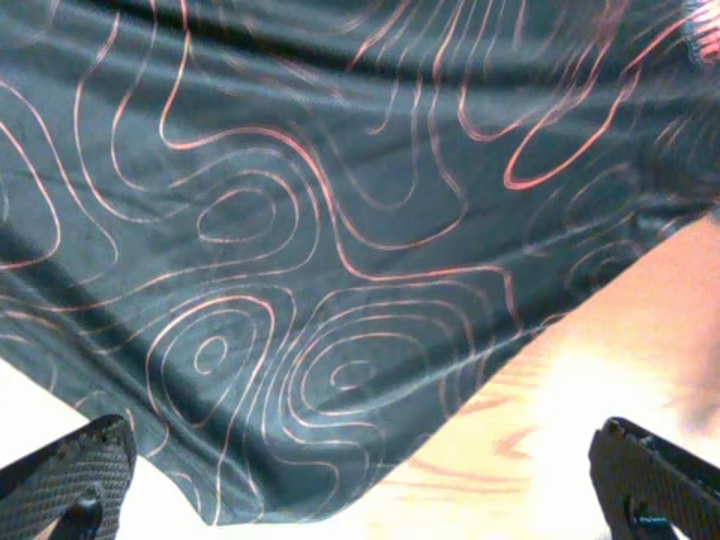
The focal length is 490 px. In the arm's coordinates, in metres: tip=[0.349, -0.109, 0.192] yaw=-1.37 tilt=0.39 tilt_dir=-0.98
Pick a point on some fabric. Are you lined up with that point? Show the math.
Fabric: at (254, 207)
Going straight down, the gripper lands at: (238, 225)
Error right in the image ≈ 0.010 m
Error up in the image ≈ 0.010 m
Image right, in the arm's axes = (cos(yaw), sin(yaw)) = (cos(-1.37), sin(-1.37)) = (0.199, -0.980)
Image up, in the arm's axes = (-sin(yaw), cos(yaw)) = (0.980, 0.199)
Move = error right · image right + error up · image up = 0.010 · (0.199, -0.980) + 0.010 · (0.980, 0.199) = (0.012, -0.008) m
Goal = tip + move = (0.349, -0.109) + (0.012, -0.008) = (0.361, -0.117) m
Distance to move = √(0.012² + (-0.008)²) = 0.014 m
Lined up (within 0.02 m)? 0.014 < 0.02, so yes
